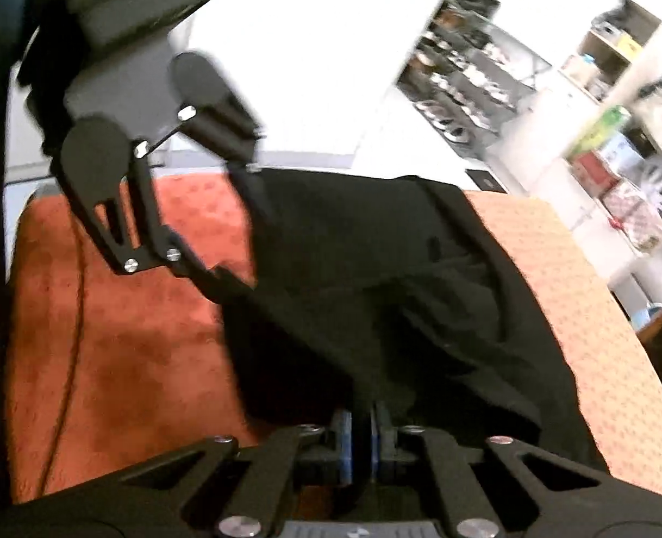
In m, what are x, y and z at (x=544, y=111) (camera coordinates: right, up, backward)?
(1.448, 1.136, -2.428)

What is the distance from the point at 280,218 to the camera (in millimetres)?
432

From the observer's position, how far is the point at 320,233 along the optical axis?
43.8 centimetres

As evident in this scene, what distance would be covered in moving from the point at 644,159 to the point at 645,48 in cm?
78.0

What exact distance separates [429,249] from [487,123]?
8.693 feet

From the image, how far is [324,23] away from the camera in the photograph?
1.372 meters

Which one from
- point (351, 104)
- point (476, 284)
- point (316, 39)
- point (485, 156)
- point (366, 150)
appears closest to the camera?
point (476, 284)

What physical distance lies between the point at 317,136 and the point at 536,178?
166.6 cm

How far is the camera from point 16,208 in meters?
1.161

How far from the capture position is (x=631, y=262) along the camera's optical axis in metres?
2.099

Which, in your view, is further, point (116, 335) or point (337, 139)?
point (337, 139)

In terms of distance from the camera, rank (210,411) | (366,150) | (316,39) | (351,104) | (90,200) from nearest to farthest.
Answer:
(90,200), (210,411), (316,39), (351,104), (366,150)

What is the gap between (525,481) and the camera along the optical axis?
61 millimetres

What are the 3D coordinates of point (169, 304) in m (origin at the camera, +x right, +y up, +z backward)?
(-0.143, -0.029, -0.342)

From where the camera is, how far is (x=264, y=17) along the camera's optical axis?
4.155 feet

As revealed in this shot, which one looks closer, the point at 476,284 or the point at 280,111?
the point at 476,284

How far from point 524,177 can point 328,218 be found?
2.678 metres

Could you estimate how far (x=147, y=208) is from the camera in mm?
247

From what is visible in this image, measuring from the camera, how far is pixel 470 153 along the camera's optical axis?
2.845 m

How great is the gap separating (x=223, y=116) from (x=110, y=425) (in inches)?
9.91

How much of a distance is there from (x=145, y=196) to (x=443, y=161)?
8.564 ft

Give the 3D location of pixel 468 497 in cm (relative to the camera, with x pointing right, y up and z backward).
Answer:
(2.3, -3.9, -6.0)

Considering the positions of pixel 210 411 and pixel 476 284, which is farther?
pixel 476 284
